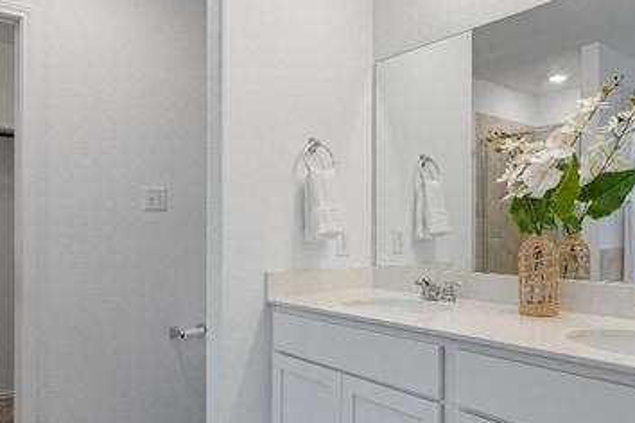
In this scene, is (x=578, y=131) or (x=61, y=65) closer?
(x=578, y=131)

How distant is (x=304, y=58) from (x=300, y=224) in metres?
0.64

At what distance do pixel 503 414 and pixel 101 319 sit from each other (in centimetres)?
185

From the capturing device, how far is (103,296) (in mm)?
2438

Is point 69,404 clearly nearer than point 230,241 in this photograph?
No

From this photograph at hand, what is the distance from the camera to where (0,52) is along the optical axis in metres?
3.54

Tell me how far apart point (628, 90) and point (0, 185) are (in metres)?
3.59

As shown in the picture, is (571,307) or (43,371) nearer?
(571,307)

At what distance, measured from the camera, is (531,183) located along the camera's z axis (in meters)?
1.57

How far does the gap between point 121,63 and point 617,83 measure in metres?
2.04

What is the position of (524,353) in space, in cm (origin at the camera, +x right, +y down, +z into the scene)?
(46, 32, 117)

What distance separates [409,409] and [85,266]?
5.32ft

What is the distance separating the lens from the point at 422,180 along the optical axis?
214cm

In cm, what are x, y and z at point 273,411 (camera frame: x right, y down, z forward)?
(-15, 71, 192)

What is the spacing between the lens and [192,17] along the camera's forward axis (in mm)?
2748

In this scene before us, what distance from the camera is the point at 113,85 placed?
249 centimetres

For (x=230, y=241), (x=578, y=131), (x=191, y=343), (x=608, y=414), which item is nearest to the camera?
(x=608, y=414)

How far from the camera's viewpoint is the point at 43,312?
2289 mm

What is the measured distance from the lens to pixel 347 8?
2.23 meters

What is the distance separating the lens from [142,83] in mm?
2576

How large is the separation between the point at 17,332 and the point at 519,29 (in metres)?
2.26

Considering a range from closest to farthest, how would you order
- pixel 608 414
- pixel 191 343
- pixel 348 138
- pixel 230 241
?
pixel 608 414, pixel 230 241, pixel 348 138, pixel 191 343

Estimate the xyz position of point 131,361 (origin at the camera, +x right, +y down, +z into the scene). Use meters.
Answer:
(-0.85, 0.69, 2.51)
